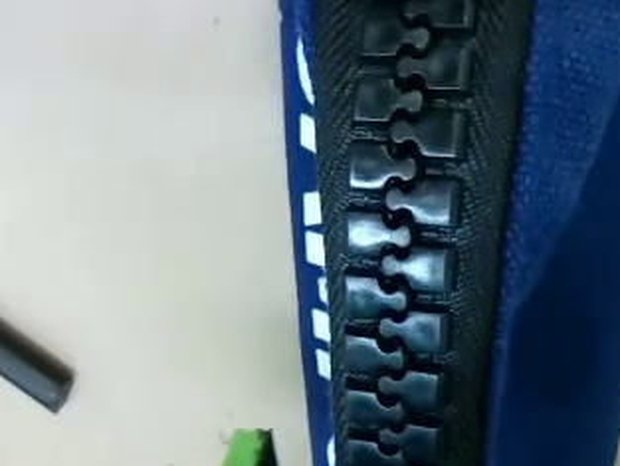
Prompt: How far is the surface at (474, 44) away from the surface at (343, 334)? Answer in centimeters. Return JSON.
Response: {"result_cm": 3.9}

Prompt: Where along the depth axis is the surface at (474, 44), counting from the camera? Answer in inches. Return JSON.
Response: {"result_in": 3.1}

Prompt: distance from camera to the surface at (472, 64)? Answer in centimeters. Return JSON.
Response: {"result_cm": 8.0}

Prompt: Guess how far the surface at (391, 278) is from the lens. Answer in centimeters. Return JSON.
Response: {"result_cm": 8.5}

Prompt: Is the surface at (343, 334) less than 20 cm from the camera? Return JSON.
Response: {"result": true}

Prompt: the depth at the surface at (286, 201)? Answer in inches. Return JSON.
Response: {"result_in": 7.4}

